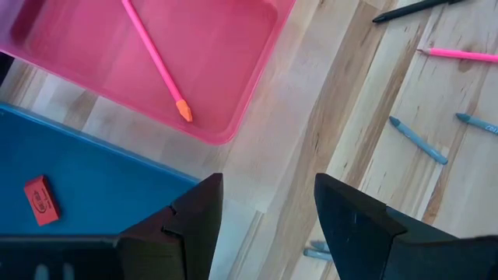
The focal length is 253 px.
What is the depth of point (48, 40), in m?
0.270
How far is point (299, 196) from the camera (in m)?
0.289
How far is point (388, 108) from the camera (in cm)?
29.9
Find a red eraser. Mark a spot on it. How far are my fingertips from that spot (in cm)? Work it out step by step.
Where the fingertips would meet: pixel (274, 186), depth ≈ 11.0 cm
Red eraser: pixel (40, 200), depth ≈ 26.0 cm
Forward = object depth − fingertip depth = 26.0 − 11.0 = 15.0 cm
Right of the fingertips ≈ -22.9 cm
Down from the fingertips ≈ 4.1 cm
Straight-line distance = √(forward² + right² + down²) = √(15.0² + (-22.9)² + 4.1²) = 27.7 cm
